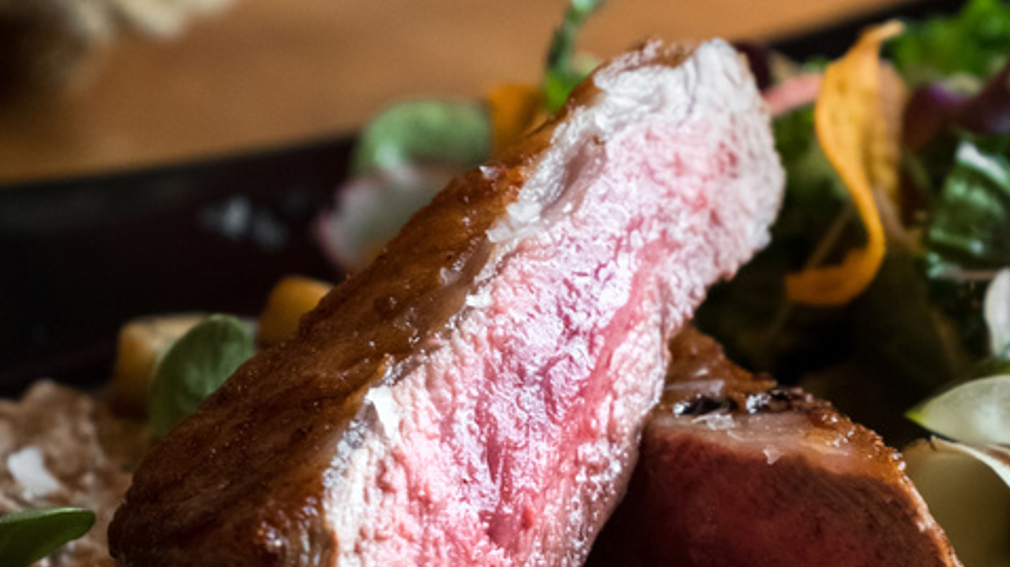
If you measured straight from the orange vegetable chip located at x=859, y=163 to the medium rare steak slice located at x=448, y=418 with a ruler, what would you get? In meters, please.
about 0.097m

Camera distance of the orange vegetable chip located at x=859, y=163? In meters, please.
about 0.630m

